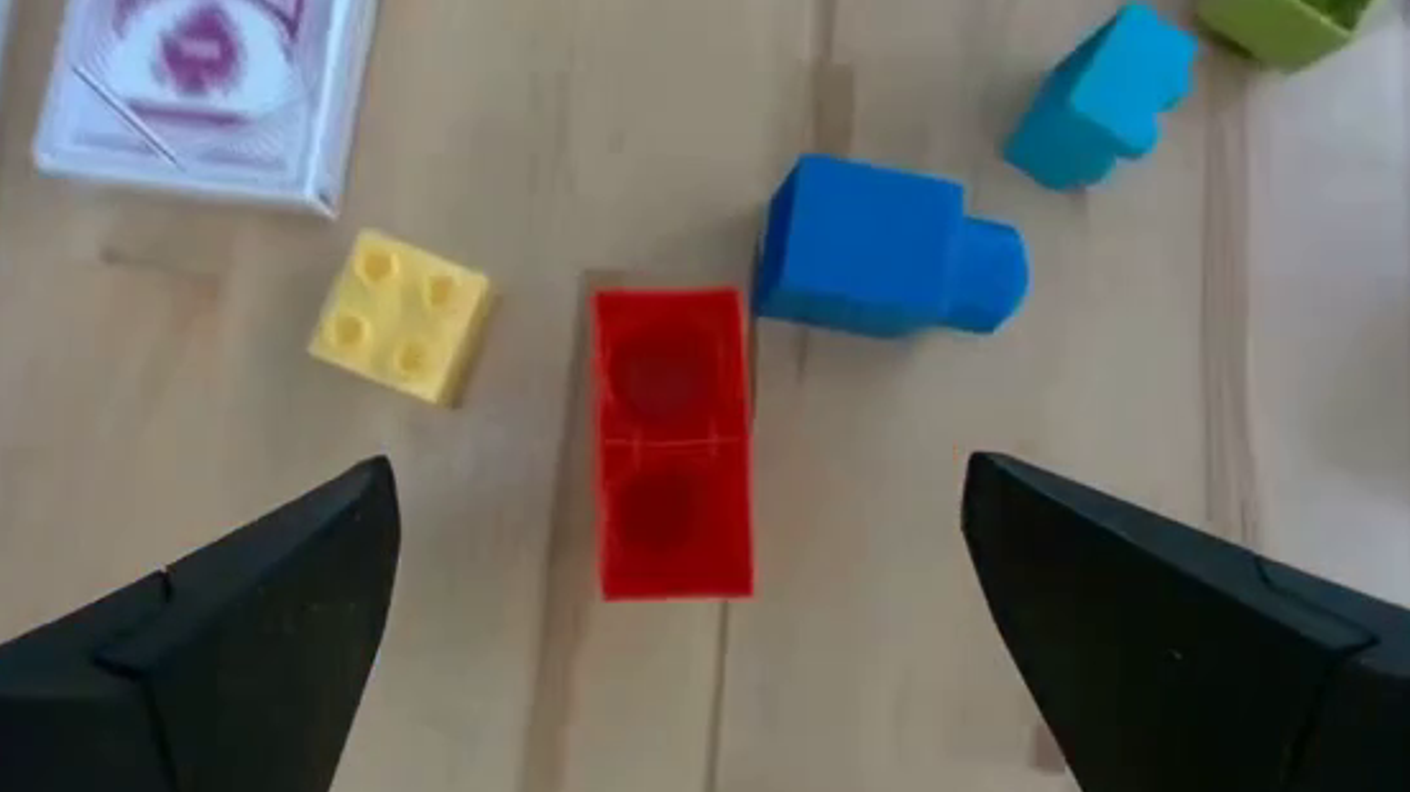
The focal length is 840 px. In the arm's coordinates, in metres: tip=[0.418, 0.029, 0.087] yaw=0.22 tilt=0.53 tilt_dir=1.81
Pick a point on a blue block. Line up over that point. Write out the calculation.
Blue block: at (885, 251)
Spot straight below the gripper: (676, 507)
Error right in the picture ≈ 0.046 m
Error up in the picture ≈ 0.055 m
Picture right, in the arm's axes = (cos(yaw), sin(yaw)) = (cos(0.22), sin(0.22)) = (0.976, 0.218)
Picture up, in the arm's axes = (-sin(yaw), cos(yaw)) = (-0.218, 0.976)
Move = error right × picture right + error up × picture up = 0.046 × (0.976, 0.218) + 0.055 × (-0.218, 0.976) = (0.033, 0.064) m
New position = tip + move = (0.418, 0.029) + (0.033, 0.064) = (0.451, 0.093) m
Distance to move = √(0.033² + 0.064²) = 0.072 m
Lined up already (within 0.02 m)? 0.072 ≥ 0.02, so no
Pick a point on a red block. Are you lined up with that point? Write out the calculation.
Red block: at (670, 443)
Spot straight below the gripper: (676, 507)
Error right in the picture ≈ -0.001 m
Error up in the picture ≈ 0.013 m
Picture right, in the arm's axes = (cos(yaw), sin(yaw)) = (cos(0.22), sin(0.22)) = (0.976, 0.218)
Picture up, in the arm's axes = (-sin(yaw), cos(yaw)) = (-0.218, 0.976)
Move = error right × picture right + error up × picture up = -0.001 × (0.976, 0.218) + 0.013 × (-0.218, 0.976) = (-0.004, 0.012) m
New position = tip + move = (0.418, 0.029) + (-0.004, 0.012) = (0.414, 0.041) m
Distance to move = √((-0.004)² + 0.012²) = 0.013 m
Lined up (within 0.02 m)? 0.013 < 0.02, so yes
